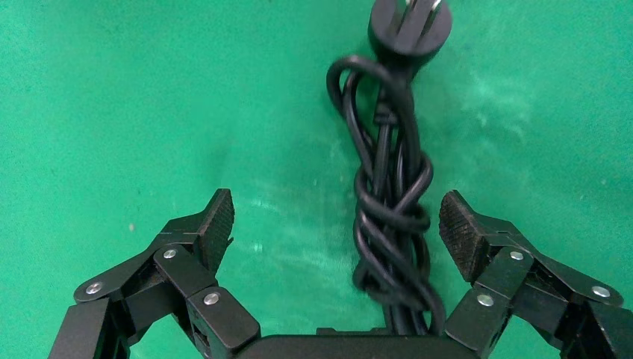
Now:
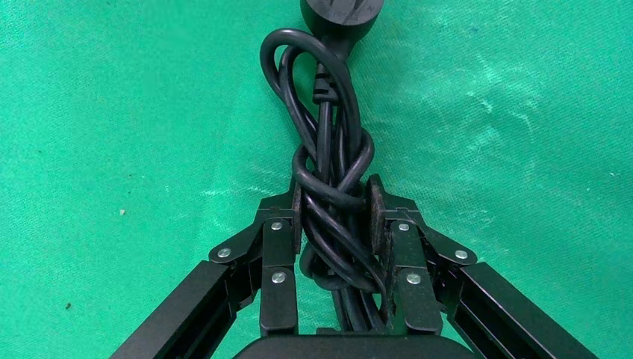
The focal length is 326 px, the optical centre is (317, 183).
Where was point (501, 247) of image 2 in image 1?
hidden
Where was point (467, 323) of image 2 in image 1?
on the gripper
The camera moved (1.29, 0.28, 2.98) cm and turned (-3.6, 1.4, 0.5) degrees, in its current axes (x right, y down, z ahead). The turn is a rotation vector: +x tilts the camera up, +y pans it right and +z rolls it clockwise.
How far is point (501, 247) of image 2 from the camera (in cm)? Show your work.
Match in image 1: hidden, so can't triangulate
Estimated depth ≈ 16.7 cm
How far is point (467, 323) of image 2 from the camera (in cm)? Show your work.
Match in image 1: it moves with the camera, so can't triangulate
Estimated depth ≈ 10.2 cm
